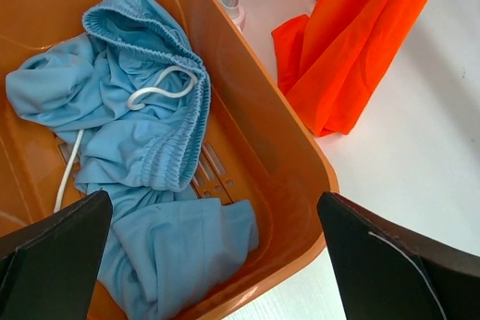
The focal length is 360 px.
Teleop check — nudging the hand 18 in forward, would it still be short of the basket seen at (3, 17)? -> no
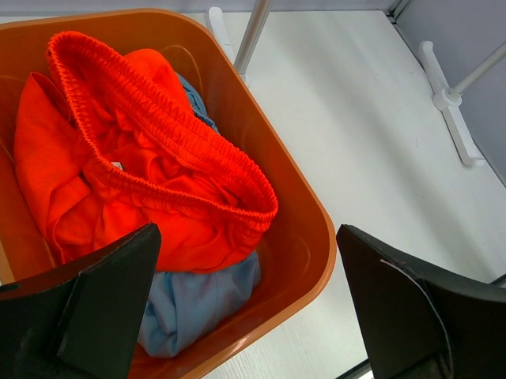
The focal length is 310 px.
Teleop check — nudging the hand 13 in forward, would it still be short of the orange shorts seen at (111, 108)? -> no
